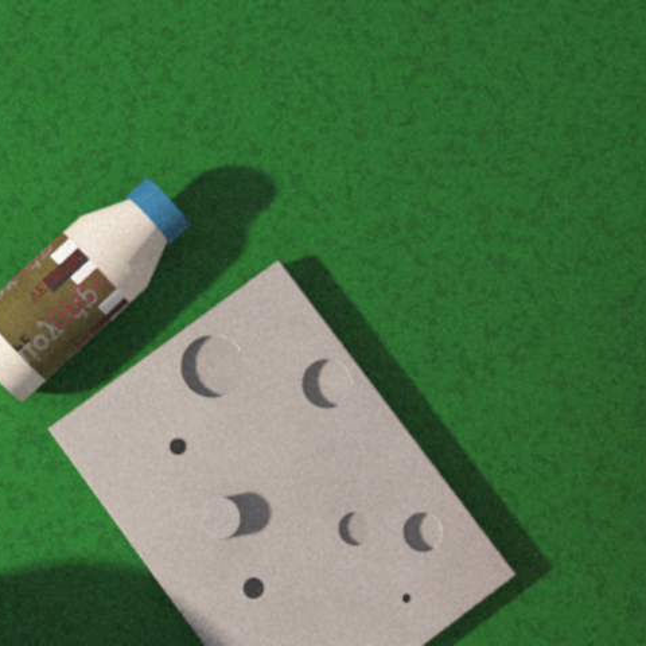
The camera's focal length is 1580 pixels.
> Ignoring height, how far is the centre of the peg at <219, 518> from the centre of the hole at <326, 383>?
8.1 cm
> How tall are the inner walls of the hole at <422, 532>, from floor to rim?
0.6 cm
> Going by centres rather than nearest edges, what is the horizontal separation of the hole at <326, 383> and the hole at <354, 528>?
6.9 cm
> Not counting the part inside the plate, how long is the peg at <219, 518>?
1.1 cm
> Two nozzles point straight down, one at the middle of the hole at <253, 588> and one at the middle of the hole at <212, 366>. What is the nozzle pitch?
10.6 cm
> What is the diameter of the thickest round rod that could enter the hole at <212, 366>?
3.0 cm
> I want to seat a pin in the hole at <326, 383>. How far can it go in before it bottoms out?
0.6 cm
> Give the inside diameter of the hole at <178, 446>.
0.8 cm
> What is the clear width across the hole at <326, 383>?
2.4 cm
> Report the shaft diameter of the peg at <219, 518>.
1.9 cm
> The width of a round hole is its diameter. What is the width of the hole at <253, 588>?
1.0 cm
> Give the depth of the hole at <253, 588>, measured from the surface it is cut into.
1.0 cm
